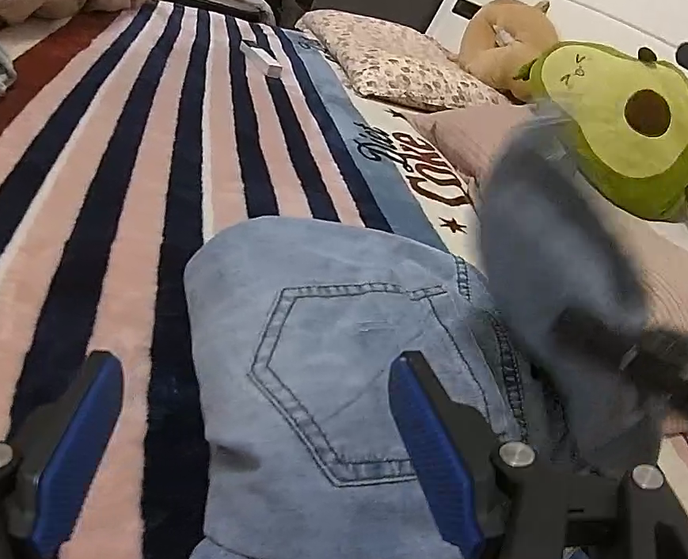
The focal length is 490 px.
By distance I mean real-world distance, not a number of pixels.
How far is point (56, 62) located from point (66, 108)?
169 millimetres

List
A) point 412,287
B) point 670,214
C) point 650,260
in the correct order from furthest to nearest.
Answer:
point 670,214, point 650,260, point 412,287

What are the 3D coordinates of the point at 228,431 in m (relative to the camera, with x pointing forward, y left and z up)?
(0.185, 0.044, -0.062)

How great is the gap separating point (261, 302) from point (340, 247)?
0.069m

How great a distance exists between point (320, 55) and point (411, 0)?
0.580m

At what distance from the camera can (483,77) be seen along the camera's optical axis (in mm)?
1049

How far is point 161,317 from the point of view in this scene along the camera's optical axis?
0.284 m

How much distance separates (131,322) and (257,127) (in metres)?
0.402

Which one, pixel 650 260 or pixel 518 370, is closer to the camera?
pixel 518 370

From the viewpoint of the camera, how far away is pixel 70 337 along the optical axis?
23.9 cm

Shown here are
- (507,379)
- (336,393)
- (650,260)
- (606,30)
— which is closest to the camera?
(336,393)

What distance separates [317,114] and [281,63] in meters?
0.260

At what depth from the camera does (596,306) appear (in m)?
0.196

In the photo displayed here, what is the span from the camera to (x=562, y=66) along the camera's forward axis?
0.745 metres

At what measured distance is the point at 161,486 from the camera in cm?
20.0

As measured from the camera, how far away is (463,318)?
25.7cm

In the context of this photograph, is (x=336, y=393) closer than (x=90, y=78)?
Yes

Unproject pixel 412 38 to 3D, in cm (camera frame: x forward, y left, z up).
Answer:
(132.5, -23.1, 71.1)

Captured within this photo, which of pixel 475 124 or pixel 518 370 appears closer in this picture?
pixel 518 370

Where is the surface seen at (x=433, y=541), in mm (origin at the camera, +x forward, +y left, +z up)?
(168, -38, -102)

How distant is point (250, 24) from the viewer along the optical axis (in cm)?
113.2

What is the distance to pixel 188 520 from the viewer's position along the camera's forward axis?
7.59 inches

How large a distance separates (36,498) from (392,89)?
95.6cm
